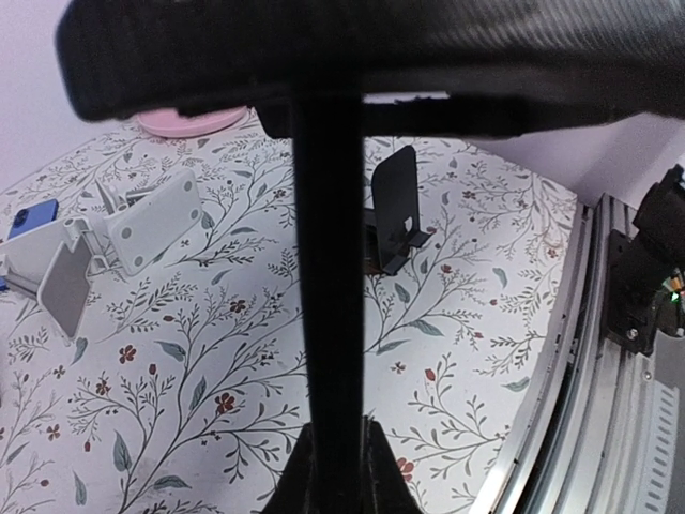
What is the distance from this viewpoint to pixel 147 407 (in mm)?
228

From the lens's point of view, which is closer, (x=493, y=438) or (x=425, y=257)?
(x=493, y=438)

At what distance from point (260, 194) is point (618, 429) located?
0.437m

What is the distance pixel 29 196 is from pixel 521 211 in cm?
68.8

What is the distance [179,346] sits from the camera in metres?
0.268

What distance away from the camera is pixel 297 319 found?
296mm

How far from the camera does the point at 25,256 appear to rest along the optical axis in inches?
10.31

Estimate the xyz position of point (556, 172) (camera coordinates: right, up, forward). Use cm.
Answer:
(35.5, 12.9, 51.7)

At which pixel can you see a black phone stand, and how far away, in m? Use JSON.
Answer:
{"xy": [396, 209], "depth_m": 0.309}

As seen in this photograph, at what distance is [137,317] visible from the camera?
0.928 ft

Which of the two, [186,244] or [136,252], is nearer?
[136,252]

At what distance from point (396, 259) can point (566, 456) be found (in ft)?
0.744

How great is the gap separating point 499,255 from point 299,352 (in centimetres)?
23.3

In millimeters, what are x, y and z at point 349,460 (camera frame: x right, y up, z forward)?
(2, -40, 63)

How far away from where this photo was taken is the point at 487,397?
0.251 meters

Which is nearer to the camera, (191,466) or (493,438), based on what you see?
(191,466)

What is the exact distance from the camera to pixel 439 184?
451mm

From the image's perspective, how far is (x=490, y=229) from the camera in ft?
1.298
